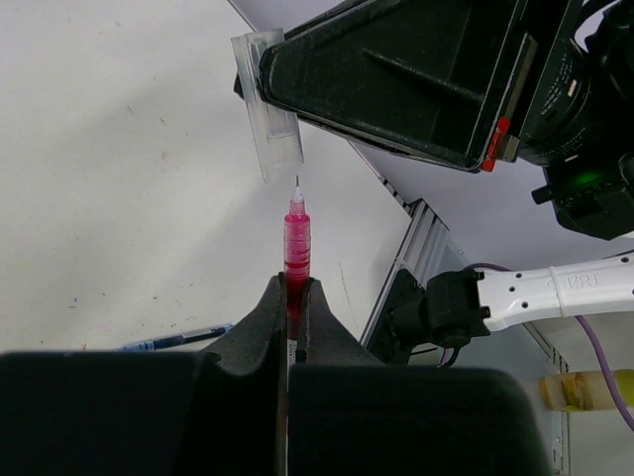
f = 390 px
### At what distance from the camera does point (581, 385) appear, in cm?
About 76.3 cm.

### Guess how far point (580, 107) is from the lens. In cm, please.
Roughly 18.3 cm.

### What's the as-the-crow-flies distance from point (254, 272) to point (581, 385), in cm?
Just about 71.8 cm.

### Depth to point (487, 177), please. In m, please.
I'd say 0.687 m.

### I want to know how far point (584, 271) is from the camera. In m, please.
It's about 0.418 m away.

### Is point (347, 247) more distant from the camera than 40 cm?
Yes.

